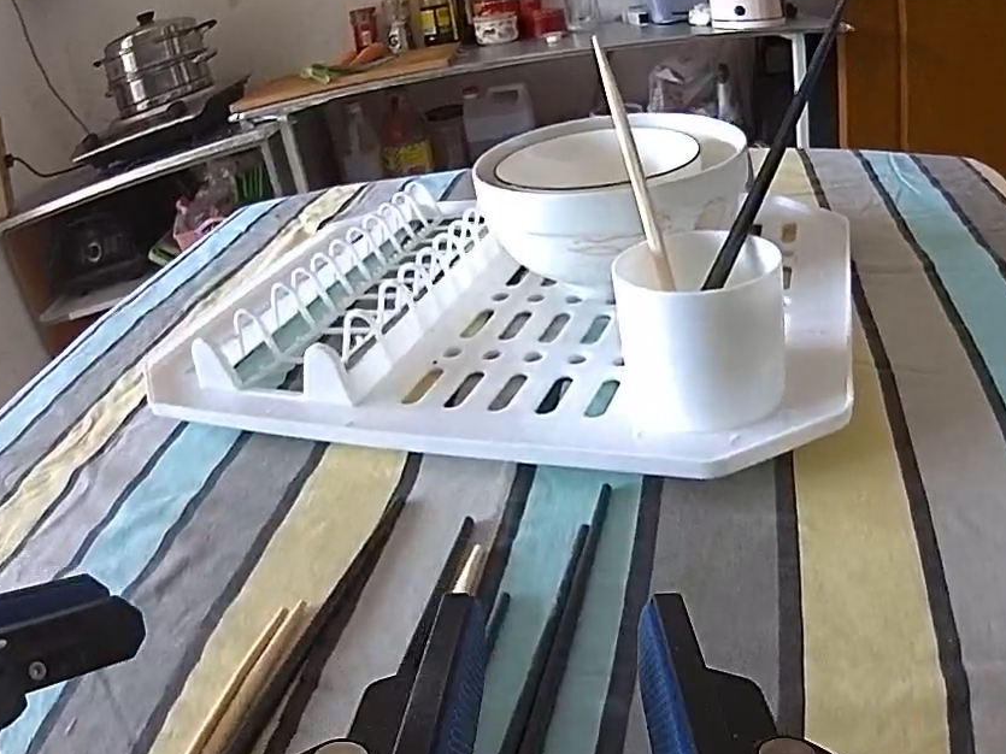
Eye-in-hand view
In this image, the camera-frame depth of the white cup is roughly 27.4 centimeters.
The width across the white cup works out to 6.3 centimeters.
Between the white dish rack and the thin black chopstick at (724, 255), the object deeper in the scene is the white dish rack.
